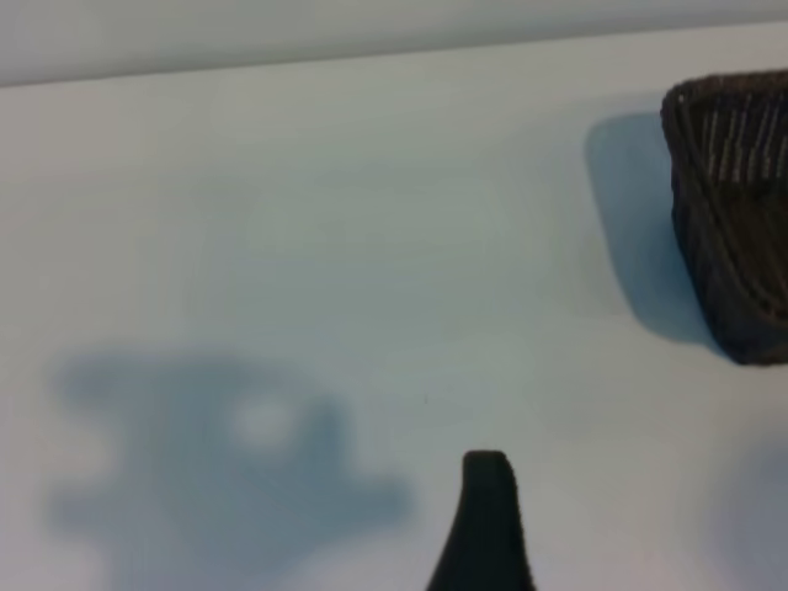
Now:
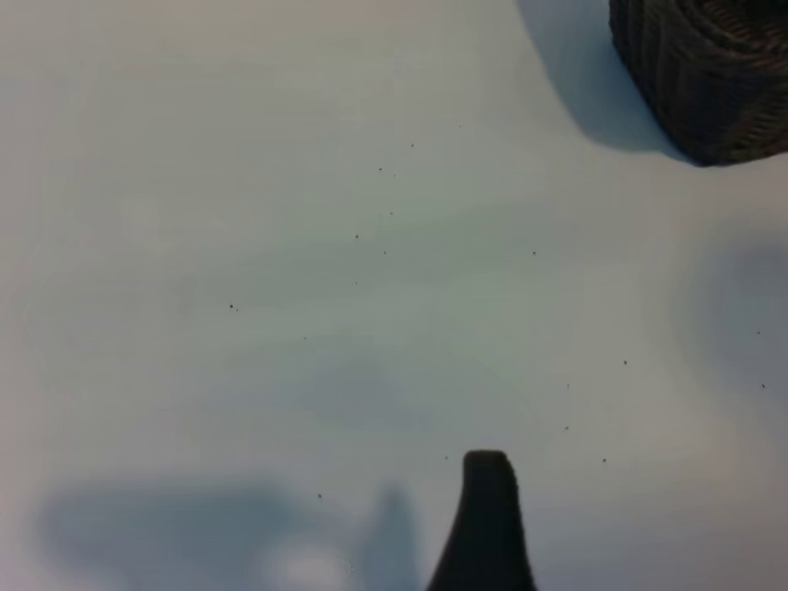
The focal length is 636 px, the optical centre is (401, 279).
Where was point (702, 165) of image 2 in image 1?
[742, 364]
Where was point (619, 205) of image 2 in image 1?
[661, 397]
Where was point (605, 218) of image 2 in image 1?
[646, 409]
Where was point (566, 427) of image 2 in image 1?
out of view
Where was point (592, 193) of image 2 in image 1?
[638, 383]
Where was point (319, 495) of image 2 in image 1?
out of view
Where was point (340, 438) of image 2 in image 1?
out of view
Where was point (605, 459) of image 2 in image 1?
out of view
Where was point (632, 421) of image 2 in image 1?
out of view
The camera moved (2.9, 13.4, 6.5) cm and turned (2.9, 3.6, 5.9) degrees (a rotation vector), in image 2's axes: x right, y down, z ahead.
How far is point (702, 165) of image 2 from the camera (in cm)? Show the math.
In image 1: (742, 364)
Lens distortion: small
Corrected for the turn = (742, 364) rotated by (-2.9, -3.6, -5.9) degrees = (703, 361)
Parallax in y = 361 - 165 = 196 px
Pixels from centre = 361 - 279 = 82 px
Depth = (focal length · move down - pixels from centre · move ahead) / parallax = (636 · 13.4 - 82 · 6.5) / 196 = (8522.4 - 533) / 196 = 7989.4 / 196 = 40.8 cm
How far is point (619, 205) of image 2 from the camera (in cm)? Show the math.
In image 1: (661, 397)
Lens distortion: small
Corrected for the turn = (661, 397) rotated by (-2.9, -3.6, -5.9) degrees = (630, 402)
Parallax in y = 402 - 205 = 197 px
Pixels from centre = 402 - 279 = 123 px
Depth = (focal length · move down - pixels from centre · move ahead) / parallax = (636 · 13.4 - 123 · 6.5) / 197 = (8522.4 - 799.5) / 197 = 7722.9 / 197 = 39.2 cm
